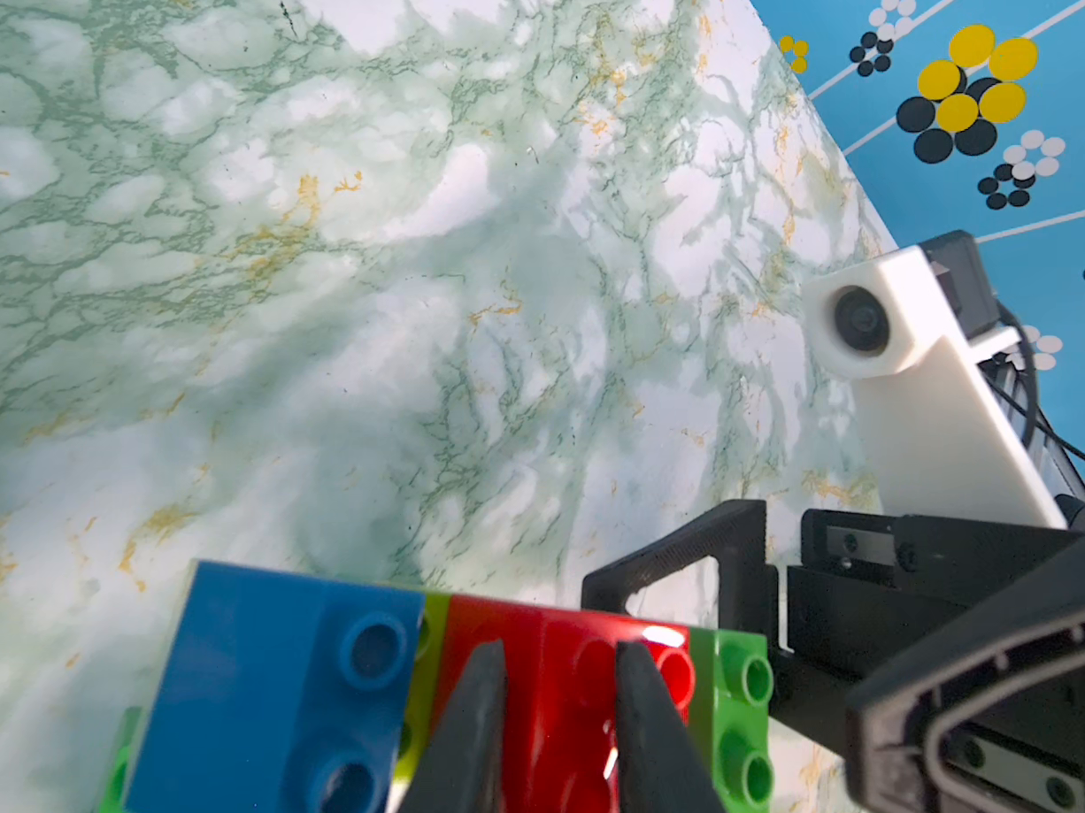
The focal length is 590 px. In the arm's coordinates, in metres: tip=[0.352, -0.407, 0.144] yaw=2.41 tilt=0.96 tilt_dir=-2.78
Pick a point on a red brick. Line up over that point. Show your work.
Red brick: pixel (565, 708)
Where the gripper would land: (545, 677)
Offset right in the image: about 0.002 m
Offset up in the image: about -0.004 m
Image right, in the arm's axes = (cos(yaw), sin(yaw)) = (cos(2.41), sin(2.41)) = (-0.744, 0.668)
Image up, in the arm's axes = (-sin(yaw), cos(yaw)) = (-0.668, -0.744)
Move = offset right * image right + offset up * image up = 0.002 * (-0.744, 0.668) + (-0.004) * (-0.668, -0.744) = (0.001, 0.004) m
Goal = tip + move = (0.352, -0.407) + (0.001, 0.004) = (0.353, -0.403) m
Length of the move = sqrt(0.001^2 + 0.004^2) = 0.004 m
Lined up to begin with (within 0.02 m)? 0.004 < 0.02, so yes
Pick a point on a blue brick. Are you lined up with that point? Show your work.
Blue brick: pixel (266, 697)
Where the gripper would land: (545, 677)
Offset right in the image: about -0.039 m
Offset up in the image: about 0.000 m
Image right, in the arm's axes = (cos(yaw), sin(yaw)) = (cos(2.41), sin(2.41)) = (-0.744, 0.668)
Image up, in the arm's axes = (-sin(yaw), cos(yaw)) = (-0.668, -0.744)
Move = offset right * image right + offset up * image up = -0.039 * (-0.744, 0.668) + 0.000 * (-0.668, -0.744) = (0.029, -0.026) m
Goal = tip + move = (0.352, -0.407) + (0.029, -0.026) = (0.381, -0.433) m
Length of the move = sqrt(0.029^2 + (-0.026)^2) = 0.039 m
Lined up (within 0.02 m)? 0.039 >= 0.02, so no
